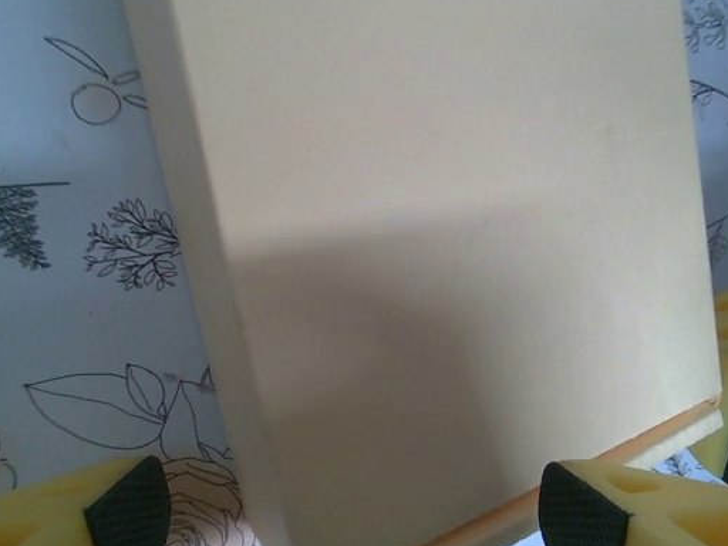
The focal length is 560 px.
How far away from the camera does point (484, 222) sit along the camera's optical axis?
0.095m

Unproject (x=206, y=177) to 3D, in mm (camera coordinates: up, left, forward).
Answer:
(14, 22, 78)

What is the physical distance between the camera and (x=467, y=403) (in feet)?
0.319

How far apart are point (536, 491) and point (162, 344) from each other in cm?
7.8

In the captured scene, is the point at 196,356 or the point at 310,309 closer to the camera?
the point at 310,309

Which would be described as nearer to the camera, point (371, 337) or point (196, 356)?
point (371, 337)

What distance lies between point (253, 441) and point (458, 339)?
0.126 ft

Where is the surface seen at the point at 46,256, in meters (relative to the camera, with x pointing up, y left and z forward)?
(0.003, 0.059, 0.102)

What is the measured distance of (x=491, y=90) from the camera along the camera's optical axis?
0.260ft

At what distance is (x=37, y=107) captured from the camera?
0.101m

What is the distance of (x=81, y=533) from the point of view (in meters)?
0.068

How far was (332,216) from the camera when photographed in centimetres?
8.5

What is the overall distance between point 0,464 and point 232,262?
2.49 inches

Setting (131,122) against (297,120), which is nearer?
(297,120)

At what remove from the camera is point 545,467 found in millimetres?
94

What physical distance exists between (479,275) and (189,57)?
5.7cm

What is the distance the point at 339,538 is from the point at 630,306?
0.234ft

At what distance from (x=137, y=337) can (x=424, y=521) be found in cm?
6.5

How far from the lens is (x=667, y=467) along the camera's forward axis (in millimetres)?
174

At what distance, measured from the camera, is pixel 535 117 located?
0.270 ft

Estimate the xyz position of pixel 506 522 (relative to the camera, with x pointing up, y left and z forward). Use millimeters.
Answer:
(-46, -26, 100)
